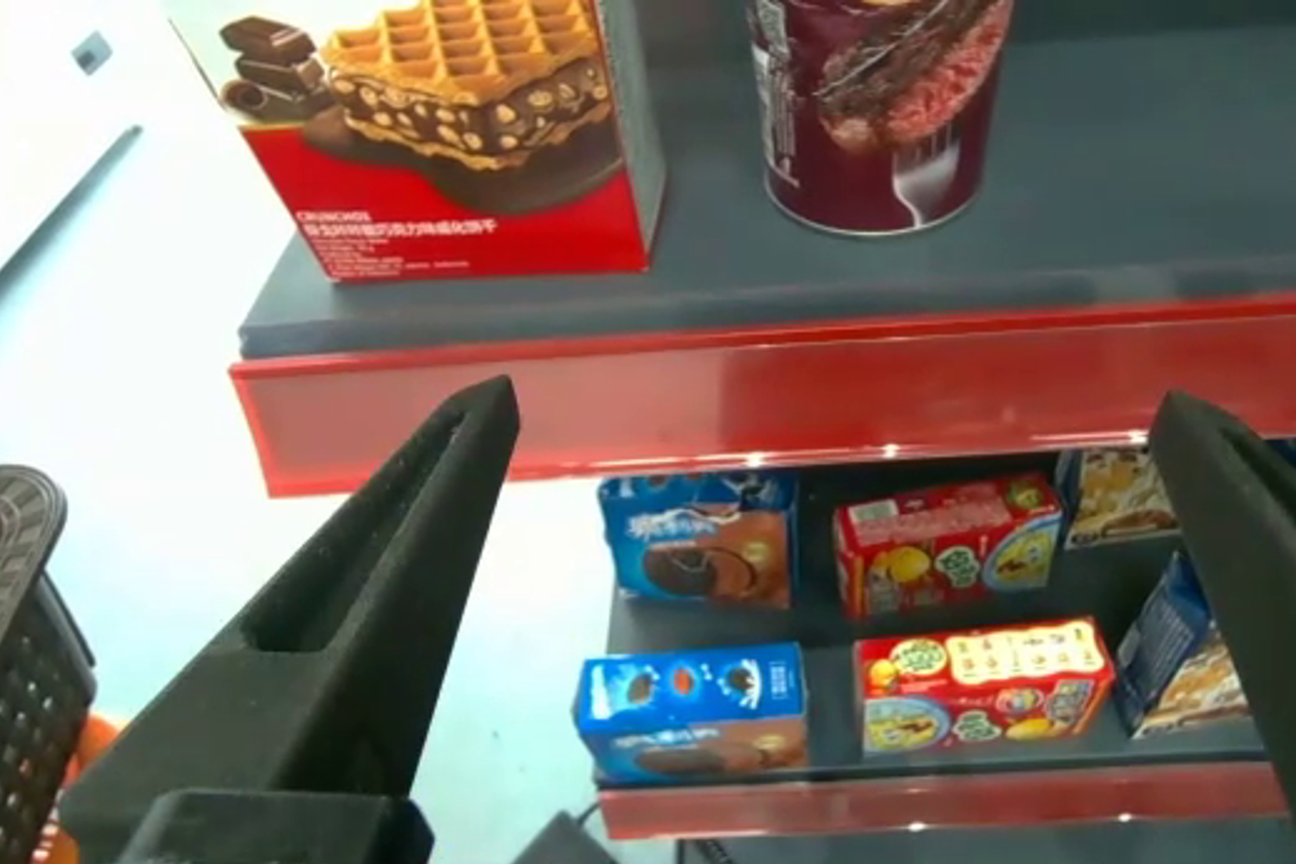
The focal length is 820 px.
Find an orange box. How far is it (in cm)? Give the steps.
Location: (960, 687)
Opposite edges: (861, 698), (1112, 674)
Size in pixels = sqrt((1112 - 861)^2 + (698 - 674)^2) = 252 px
True size: about 14.4 cm
Distance = focal length * true size / size in pixels = 820 * 14.4 / 252 = 46.9 cm
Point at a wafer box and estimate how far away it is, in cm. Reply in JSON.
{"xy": [445, 116], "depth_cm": 18.3}
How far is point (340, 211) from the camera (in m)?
0.203
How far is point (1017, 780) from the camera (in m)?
0.502
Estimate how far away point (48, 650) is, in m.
0.264
